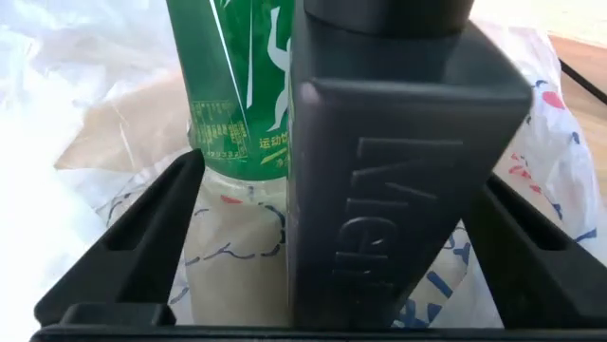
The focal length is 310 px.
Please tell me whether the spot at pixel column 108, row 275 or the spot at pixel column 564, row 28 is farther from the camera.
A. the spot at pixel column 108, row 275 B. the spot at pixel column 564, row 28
B
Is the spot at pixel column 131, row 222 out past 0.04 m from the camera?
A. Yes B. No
A
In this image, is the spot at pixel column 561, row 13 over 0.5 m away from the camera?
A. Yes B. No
B
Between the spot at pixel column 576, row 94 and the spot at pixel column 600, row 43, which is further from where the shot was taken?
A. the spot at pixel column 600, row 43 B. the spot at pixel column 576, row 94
A
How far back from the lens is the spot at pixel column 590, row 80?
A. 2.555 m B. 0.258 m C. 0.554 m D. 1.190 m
B
